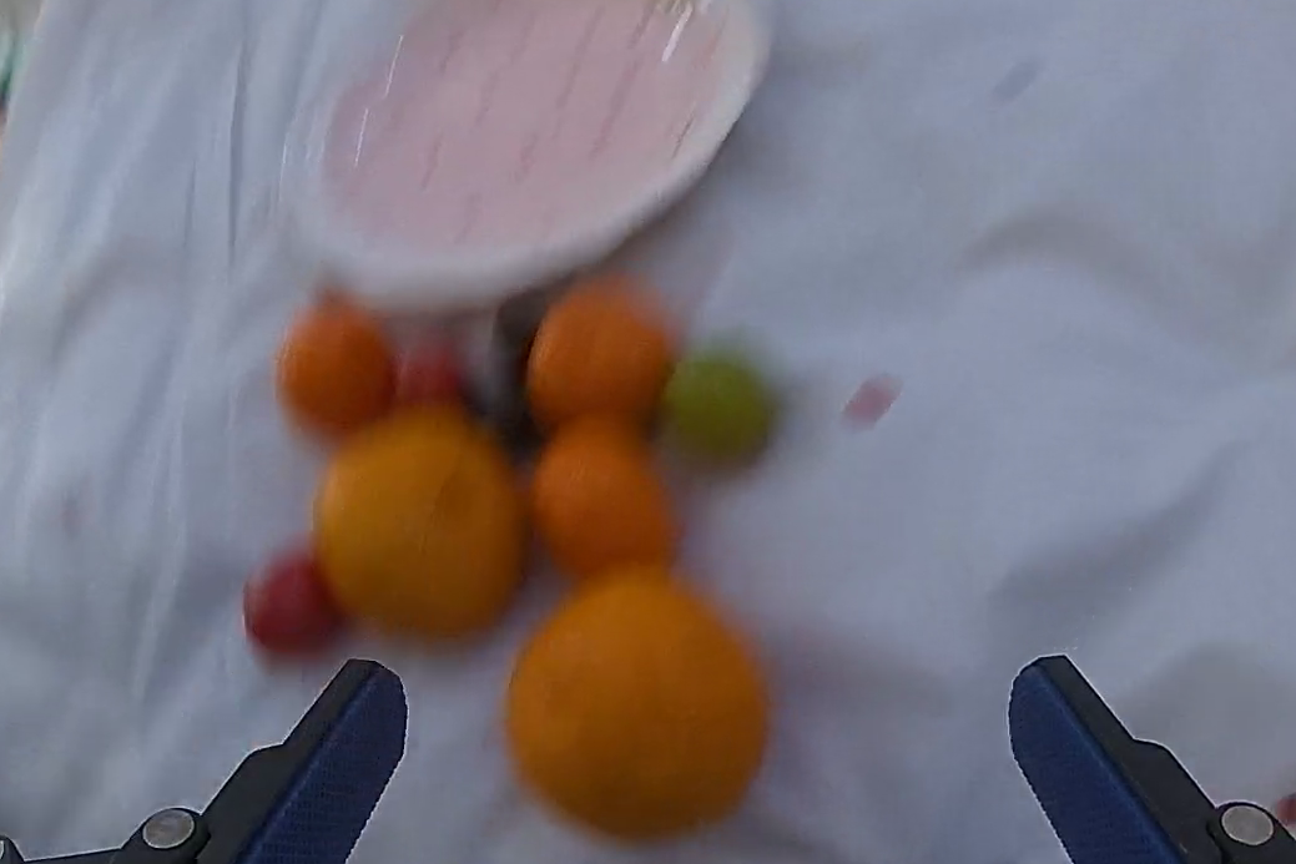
Query: Which is the shorter object by length in real life, the big orange near (638, 700) or the green fruit near (721, 407)?
Result: green fruit
Query: To reach where the pink strawberry-patterned plate near (568, 80) sits, must the big orange near (638, 700) move closer to the camera or farther from the camera?
Result: farther
Query: So if the big orange near (638, 700) were to go to where the green fruit near (721, 407) is, what's that move in the camera's left/right, up/down and forward/back? In cm, please.
Result: right 1.7, up 6.1 and forward 5.0
Query: Relative to the big orange near (638, 700), is the pink strawberry-patterned plate near (568, 80) up or down in the image?
Result: up
